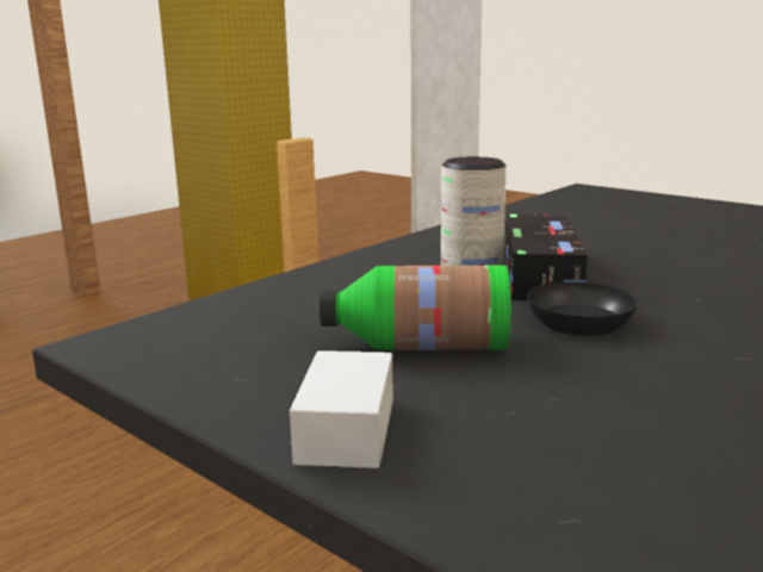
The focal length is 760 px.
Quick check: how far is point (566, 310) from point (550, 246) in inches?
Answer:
3.0
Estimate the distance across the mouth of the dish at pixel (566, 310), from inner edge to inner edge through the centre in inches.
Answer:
3.6
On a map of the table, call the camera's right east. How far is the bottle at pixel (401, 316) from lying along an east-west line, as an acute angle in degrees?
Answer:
2
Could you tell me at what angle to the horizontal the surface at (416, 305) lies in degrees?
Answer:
67
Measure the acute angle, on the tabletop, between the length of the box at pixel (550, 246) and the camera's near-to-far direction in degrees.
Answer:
7
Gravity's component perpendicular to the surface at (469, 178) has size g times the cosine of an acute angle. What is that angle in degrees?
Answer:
90
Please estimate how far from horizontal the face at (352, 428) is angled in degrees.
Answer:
90
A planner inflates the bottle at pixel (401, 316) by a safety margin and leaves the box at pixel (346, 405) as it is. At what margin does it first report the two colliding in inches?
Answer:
2.5
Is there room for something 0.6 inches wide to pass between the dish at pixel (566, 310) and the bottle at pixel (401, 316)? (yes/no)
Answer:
yes
